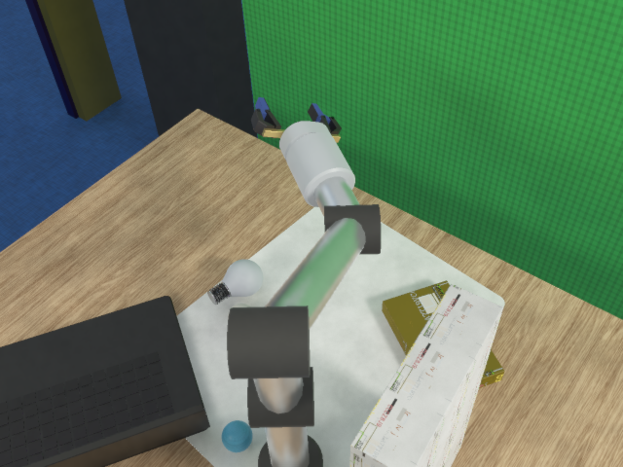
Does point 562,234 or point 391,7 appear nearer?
point 391,7

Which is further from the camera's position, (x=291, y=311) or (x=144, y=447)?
(x=144, y=447)

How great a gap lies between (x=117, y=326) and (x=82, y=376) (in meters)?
0.089

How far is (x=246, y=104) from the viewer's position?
2.283m

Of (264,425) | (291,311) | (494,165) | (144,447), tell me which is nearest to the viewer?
(291,311)

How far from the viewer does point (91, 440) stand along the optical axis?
2.877 feet

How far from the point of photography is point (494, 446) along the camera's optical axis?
87.0cm

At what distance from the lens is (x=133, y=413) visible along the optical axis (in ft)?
2.956

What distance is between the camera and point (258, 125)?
2.935 feet

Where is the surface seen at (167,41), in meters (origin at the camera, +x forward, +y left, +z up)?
(2.117, 0.450, 0.602)

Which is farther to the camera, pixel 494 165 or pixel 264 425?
pixel 494 165

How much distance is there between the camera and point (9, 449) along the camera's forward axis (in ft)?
2.863

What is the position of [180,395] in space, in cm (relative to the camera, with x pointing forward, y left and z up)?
(91.7, 17.8, -22.0)

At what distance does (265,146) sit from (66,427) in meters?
0.617

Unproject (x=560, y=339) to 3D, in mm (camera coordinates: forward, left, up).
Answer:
(974, -358, -152)

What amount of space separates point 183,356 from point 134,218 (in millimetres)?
310

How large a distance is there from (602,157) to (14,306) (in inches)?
36.91

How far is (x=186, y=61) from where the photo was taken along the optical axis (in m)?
2.123

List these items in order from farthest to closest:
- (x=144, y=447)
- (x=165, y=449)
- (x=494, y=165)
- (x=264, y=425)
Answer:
(x=494, y=165) > (x=165, y=449) > (x=144, y=447) > (x=264, y=425)

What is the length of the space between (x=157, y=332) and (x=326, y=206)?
1.137 feet

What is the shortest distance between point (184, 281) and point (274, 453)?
0.375 meters

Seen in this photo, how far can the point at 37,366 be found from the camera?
95.5 centimetres

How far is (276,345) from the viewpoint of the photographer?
551mm
